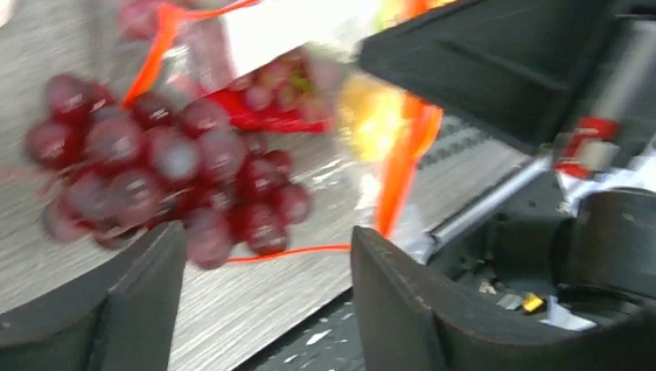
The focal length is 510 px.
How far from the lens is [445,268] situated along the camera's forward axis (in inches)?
16.14

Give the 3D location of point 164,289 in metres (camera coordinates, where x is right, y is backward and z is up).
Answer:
(-0.040, -0.119, -0.025)

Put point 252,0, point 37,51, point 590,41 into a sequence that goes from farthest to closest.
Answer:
point 37,51 → point 252,0 → point 590,41

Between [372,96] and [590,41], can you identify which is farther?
[372,96]

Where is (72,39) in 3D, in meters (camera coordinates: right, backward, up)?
(-0.142, -0.265, 0.082)

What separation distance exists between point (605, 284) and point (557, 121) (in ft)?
0.658

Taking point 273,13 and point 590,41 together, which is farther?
point 273,13

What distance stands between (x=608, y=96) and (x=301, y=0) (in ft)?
0.431

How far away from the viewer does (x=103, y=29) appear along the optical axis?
0.274 metres

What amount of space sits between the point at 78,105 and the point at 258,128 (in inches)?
5.11

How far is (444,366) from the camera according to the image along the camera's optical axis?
0.072 m

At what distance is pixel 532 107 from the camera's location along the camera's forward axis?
18.3 cm

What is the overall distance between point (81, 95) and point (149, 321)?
0.130 m

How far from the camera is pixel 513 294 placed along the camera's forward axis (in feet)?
1.475

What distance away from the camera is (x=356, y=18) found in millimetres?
233

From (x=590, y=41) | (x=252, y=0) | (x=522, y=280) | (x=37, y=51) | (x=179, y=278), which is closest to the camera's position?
(x=179, y=278)

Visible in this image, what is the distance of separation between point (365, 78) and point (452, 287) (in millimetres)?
200

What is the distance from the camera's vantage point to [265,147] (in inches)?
12.72

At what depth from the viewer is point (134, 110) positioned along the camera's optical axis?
21.1 centimetres

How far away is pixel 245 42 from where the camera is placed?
23.2 cm

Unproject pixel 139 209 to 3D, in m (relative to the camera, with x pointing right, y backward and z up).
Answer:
(-0.073, -0.188, -0.009)
